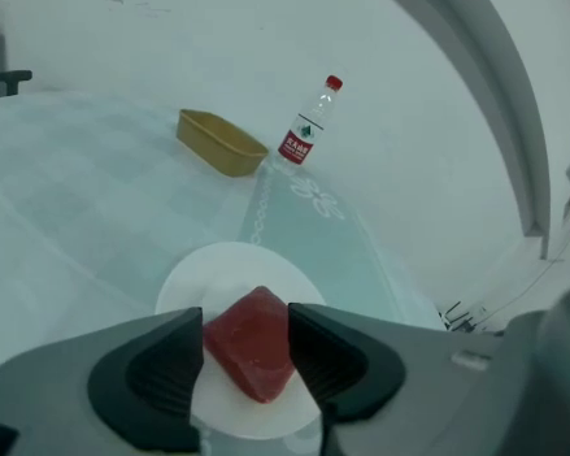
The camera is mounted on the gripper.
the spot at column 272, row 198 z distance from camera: 0.32 meters
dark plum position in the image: not in this picture
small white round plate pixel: column 207, row 273
